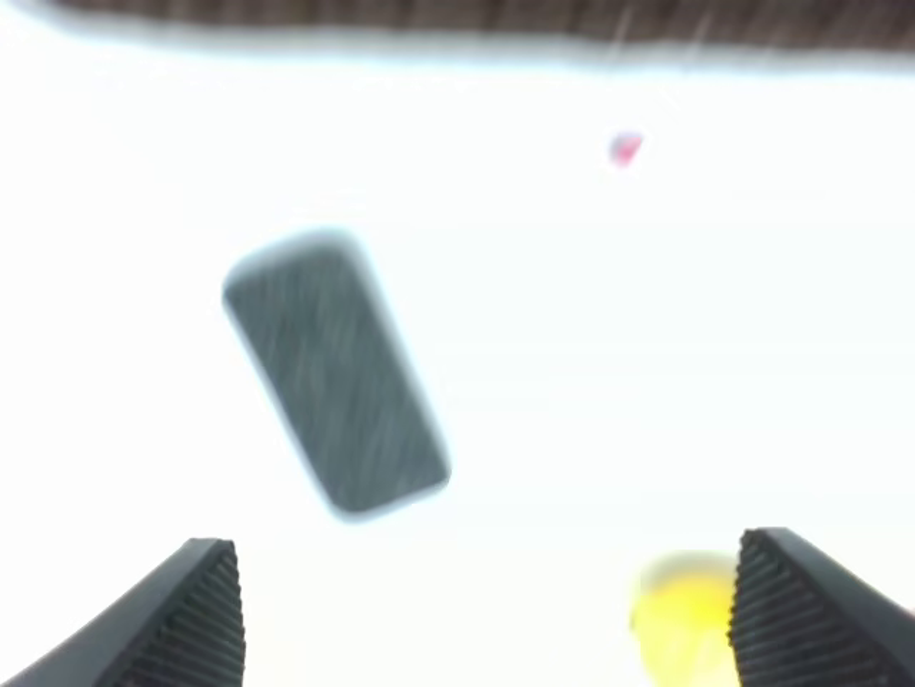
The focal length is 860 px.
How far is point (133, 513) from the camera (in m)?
0.310
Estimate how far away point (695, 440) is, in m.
0.338
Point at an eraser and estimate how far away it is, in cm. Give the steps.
Location: (336, 372)
Opposite edges: (278, 247), (397, 501)
Span in the image = √((397 - 278)² + (501 - 247)²) = 280 px
True span ≈ 10.3 cm
Distance = focal length · true span / span in the image = 860 · 10.3 / 280 = 31.6 cm
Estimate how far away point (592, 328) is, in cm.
31.8
